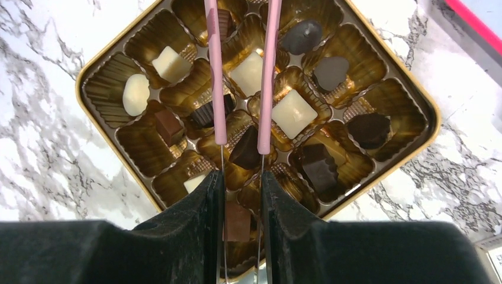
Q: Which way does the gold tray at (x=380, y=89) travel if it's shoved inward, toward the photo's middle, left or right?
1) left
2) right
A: 1
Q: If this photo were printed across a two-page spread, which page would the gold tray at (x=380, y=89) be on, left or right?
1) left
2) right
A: 2
